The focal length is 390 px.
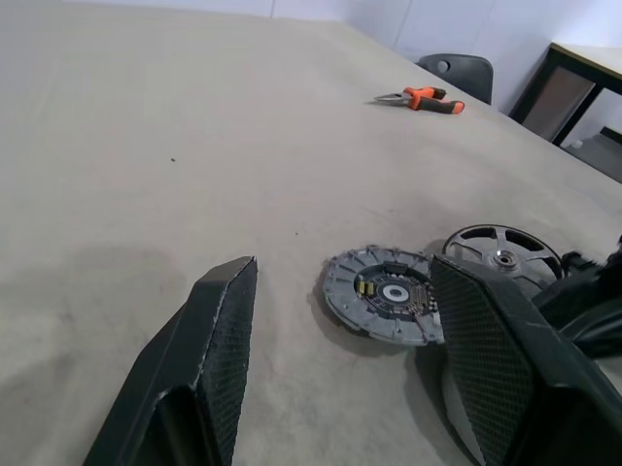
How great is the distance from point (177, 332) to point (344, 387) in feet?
0.45

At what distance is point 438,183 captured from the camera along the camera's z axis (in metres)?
0.36

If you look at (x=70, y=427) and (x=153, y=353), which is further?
(x=70, y=427)

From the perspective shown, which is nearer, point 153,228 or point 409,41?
point 153,228

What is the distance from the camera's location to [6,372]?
15.5cm

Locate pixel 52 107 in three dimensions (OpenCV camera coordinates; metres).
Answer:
(-0.202, -0.100, 0.296)

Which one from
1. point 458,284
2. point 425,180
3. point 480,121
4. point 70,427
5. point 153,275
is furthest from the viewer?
point 480,121

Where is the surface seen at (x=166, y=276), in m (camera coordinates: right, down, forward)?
(-0.078, 0.024, 0.210)

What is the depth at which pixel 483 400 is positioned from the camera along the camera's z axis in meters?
0.07

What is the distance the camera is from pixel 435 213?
1.064ft

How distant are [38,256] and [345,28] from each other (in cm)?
77.1

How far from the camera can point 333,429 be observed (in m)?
0.17

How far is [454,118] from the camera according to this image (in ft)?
1.71

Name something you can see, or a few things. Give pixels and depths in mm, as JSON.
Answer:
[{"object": "shiny spoked rotor", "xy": [502, 254], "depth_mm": 250}]

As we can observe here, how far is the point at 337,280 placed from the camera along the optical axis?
23.2 centimetres

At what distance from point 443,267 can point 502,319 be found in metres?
0.03

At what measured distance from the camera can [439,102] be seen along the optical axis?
0.51 metres

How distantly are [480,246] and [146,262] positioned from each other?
0.715 ft
